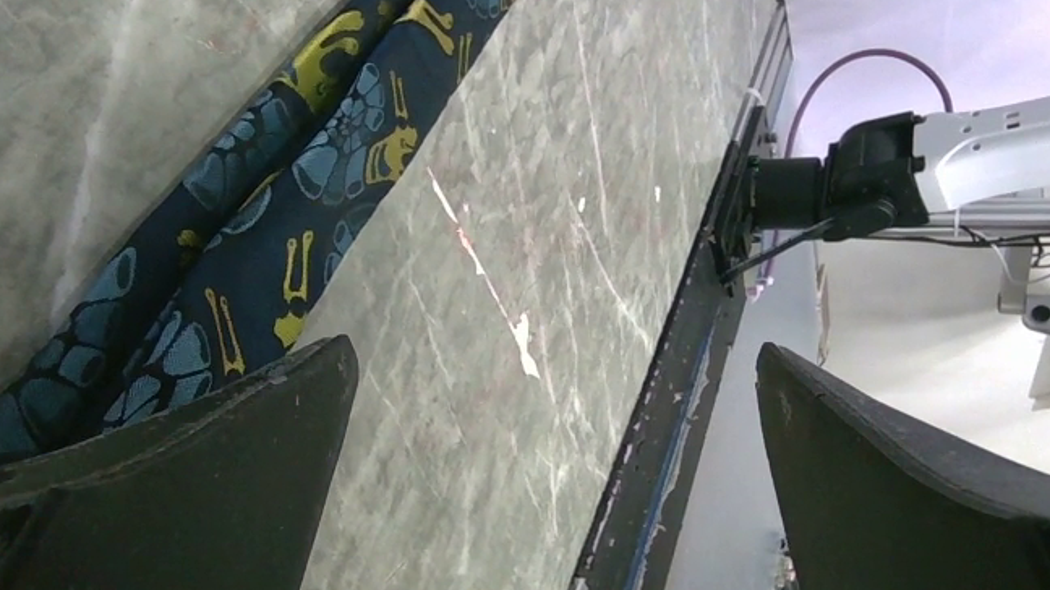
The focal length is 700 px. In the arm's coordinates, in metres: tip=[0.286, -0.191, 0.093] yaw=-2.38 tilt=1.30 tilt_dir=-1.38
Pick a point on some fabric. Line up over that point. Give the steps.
Fabric: at (190, 315)
Spot straight below the gripper: (276, 345)
Error right in the picture ≈ -0.037 m
Error up in the picture ≈ 0.008 m
Picture right, in the arm's axes = (cos(yaw), sin(yaw)) = (cos(-2.38), sin(-2.38)) = (-0.724, -0.690)
Picture up, in the arm's axes = (-sin(yaw), cos(yaw)) = (0.690, -0.724)
Move = error right × picture right + error up × picture up = -0.037 × (-0.724, -0.690) + 0.008 × (0.690, -0.724) = (0.032, 0.020) m
Target = tip + move = (0.286, -0.191) + (0.032, 0.020) = (0.318, -0.171) m
Distance to move = √(0.032² + 0.020²) = 0.038 m
Lined up before moving (within 0.02 m)? 0.038 ≥ 0.02, so no
